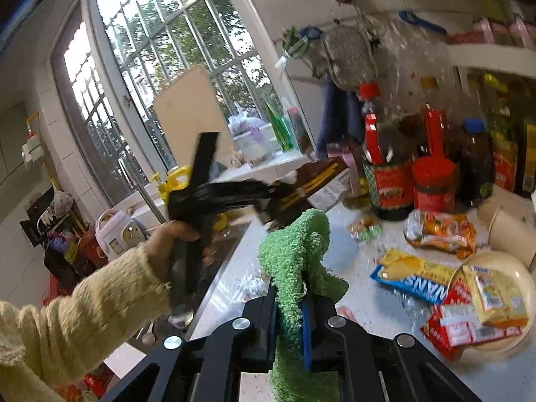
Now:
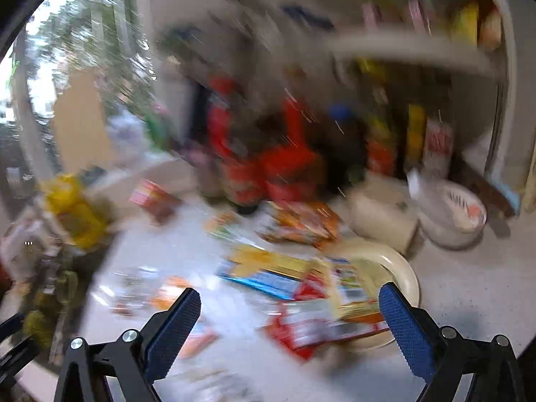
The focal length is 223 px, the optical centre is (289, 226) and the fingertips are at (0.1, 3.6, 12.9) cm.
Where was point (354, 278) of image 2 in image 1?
[493, 287]
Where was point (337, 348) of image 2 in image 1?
[471, 350]
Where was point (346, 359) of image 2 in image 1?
[477, 361]
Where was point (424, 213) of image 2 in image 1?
out of view
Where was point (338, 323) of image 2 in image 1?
[480, 327]
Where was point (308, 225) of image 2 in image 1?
[450, 234]
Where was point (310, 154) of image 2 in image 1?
[452, 164]
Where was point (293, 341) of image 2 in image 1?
[450, 339]
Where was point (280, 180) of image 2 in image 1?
[428, 188]
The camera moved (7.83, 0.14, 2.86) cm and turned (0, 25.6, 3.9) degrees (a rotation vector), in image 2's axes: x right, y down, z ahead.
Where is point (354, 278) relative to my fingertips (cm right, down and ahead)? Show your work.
Same point in image 1: (493, 287)
Lens distortion: too large to triangulate
Estimated depth ≈ 23.2 cm
Right of the camera ≈ 7.1 cm
Down from the camera ≈ 5.7 cm
From the fingertips = (right, down, depth) - fingertips = (7.1, 5.7, 23.2) - (0.1, 3.6, 12.9) = (7.0, 2.1, 10.3) cm
Between the fingers? no
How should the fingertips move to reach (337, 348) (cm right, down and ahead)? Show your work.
Same point in image 1: (471, 350)
Lens distortion: too large to triangulate
Estimated depth ≈ 20.9 cm
Right of the camera ≈ 5.1 cm
Down from the camera ≈ 13.1 cm
From the fingertips = (right, down, depth) - fingertips = (5.1, 13.1, 20.9) - (0.1, 3.6, 12.9) = (5.0, 9.5, 8.0) cm
Between the fingers? no
